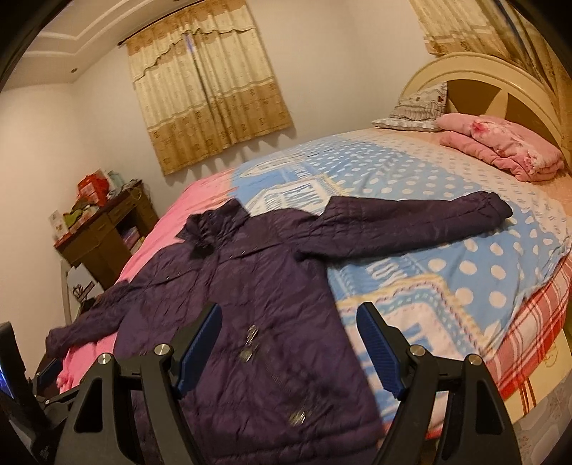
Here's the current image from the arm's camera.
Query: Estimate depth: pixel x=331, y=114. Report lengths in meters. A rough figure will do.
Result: I'd say 2.07 meters.
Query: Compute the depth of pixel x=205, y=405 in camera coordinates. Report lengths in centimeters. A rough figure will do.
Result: I'd say 19 centimeters.
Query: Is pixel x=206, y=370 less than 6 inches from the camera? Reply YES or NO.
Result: NO
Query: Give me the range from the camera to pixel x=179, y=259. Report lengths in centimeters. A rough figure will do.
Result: 46 centimeters.
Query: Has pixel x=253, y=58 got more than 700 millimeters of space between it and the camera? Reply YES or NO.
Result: YES
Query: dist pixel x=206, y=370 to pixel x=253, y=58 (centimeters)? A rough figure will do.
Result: Looks like 246 centimeters.
